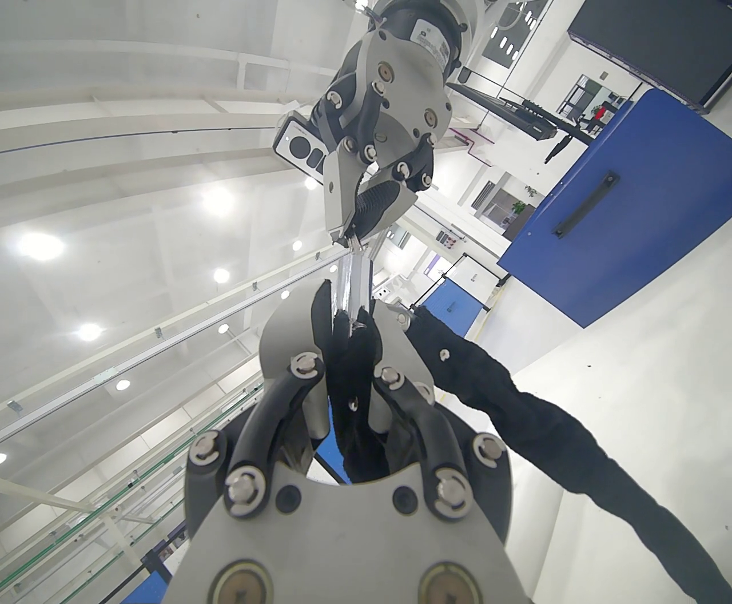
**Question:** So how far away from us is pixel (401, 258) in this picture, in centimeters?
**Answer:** I'd say 684.6 cm.

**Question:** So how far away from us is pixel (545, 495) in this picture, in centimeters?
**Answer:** I'd say 29.3 cm.

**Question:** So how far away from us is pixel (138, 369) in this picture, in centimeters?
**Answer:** I'd say 418.7 cm.

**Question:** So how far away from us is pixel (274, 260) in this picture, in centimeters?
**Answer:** I'd say 540.6 cm.

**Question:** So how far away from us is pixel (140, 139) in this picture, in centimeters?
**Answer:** I'd say 275.5 cm.

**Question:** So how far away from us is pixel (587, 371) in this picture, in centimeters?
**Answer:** I'd say 42.4 cm.

